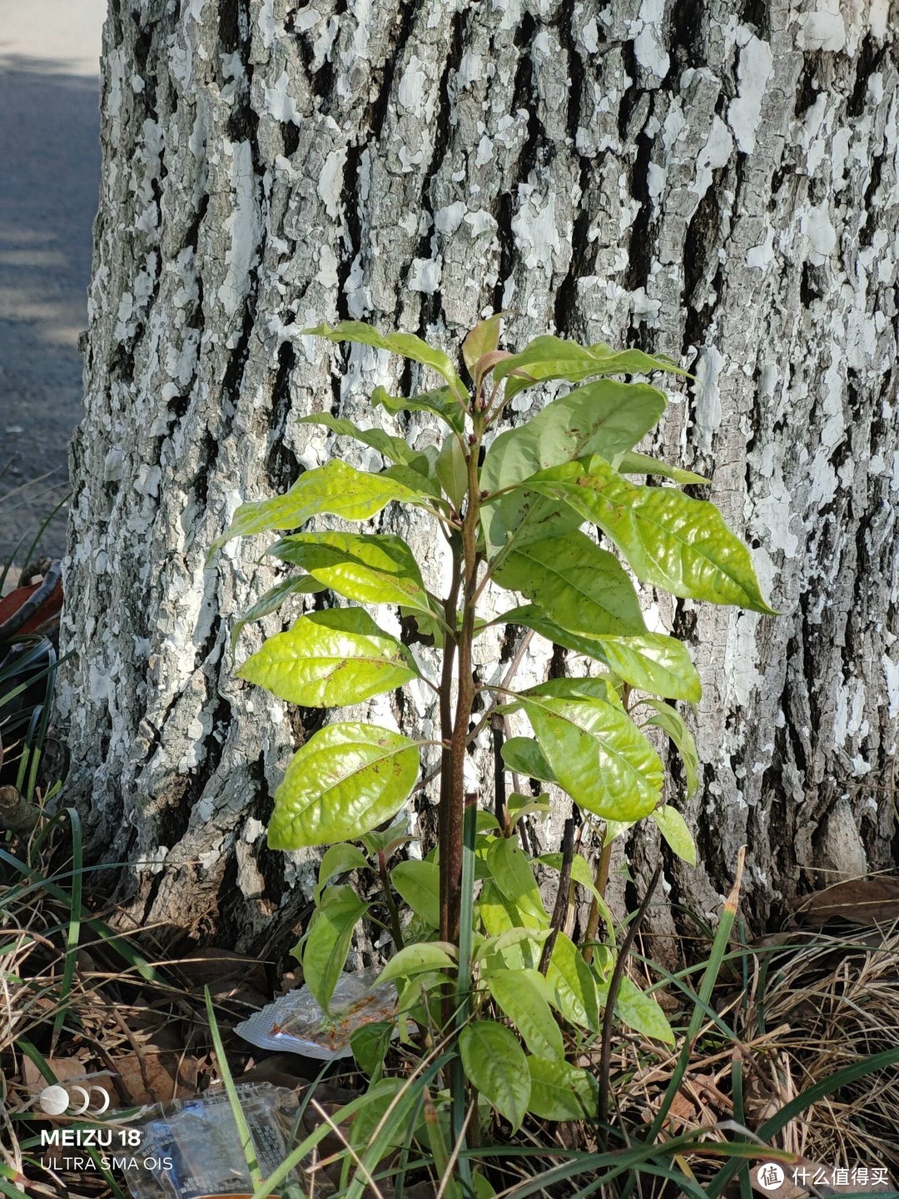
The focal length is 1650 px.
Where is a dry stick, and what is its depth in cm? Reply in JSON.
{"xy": [610, 1004], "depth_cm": 96.3}
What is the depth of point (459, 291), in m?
1.138
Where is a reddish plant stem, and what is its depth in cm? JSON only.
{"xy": [462, 704], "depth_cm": 93.4}
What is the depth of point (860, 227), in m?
1.190
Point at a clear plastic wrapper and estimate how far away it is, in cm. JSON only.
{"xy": [319, 1024], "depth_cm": 114.3}
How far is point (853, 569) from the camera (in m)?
1.280
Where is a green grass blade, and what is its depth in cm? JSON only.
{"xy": [72, 928], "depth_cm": 117.0}
